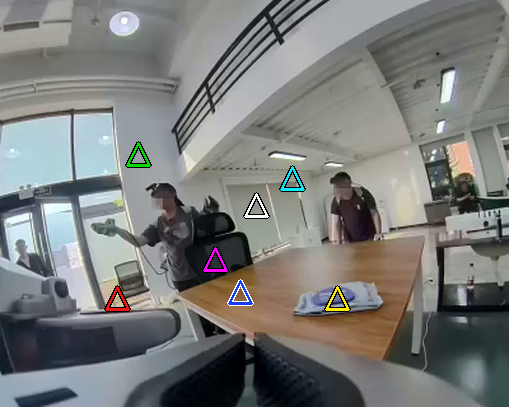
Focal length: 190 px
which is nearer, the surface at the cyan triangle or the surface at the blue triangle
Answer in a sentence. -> Of the two, the surface at the cyan triangle and the surface at the blue triangle, the one nearest the camera is the surface at the blue triangle.
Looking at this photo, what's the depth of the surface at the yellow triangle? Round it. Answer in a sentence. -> The estimated depth of the surface at the yellow triangle from the camera is 44 cm.
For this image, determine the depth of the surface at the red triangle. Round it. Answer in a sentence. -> The distance from the camera to the surface at the red triangle is 298 cm.
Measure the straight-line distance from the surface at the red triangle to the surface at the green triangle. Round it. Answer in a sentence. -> Taking depth into account, the surface at the red triangle and the surface at the green triangle are 302 cm apart.
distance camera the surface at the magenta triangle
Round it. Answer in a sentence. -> The range from the camera to the surface at the magenta triangle is 133 cm.
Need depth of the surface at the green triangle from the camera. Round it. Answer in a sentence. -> The distance from the camera to the surface at the green triangle is 377 cm.
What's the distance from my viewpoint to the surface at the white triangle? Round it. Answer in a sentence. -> Looking through the camera, the surface at the white triangle is about 555 cm away.
